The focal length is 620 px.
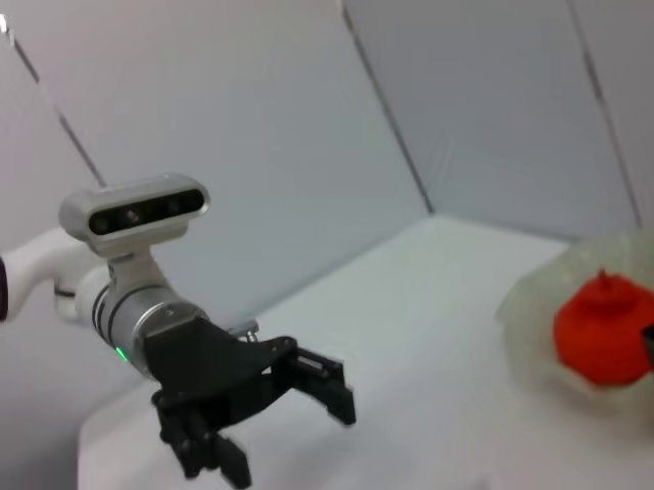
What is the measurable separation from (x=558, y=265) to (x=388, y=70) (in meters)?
0.405

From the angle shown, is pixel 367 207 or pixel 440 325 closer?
pixel 440 325

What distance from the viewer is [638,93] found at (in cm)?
51.1

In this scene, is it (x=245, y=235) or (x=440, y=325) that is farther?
(x=245, y=235)

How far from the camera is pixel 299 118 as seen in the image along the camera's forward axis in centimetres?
86.9

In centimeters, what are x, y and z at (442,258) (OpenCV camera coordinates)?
(14.0, 1.6, 79.2)

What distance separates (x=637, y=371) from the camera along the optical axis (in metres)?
0.450

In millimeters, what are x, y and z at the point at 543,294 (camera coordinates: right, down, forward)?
(181, 42, 538)

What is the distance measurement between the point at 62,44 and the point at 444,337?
0.565 meters

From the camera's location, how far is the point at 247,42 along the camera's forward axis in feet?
2.704

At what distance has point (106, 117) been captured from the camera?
2.580ft

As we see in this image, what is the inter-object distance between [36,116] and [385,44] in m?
0.445

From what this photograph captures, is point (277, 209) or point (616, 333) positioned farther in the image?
point (277, 209)

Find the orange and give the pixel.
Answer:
(602, 332)

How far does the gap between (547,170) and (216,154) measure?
42.8 centimetres

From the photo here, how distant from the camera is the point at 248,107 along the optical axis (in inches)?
33.17

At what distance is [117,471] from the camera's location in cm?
66.4

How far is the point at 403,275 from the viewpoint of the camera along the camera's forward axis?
31.44 inches
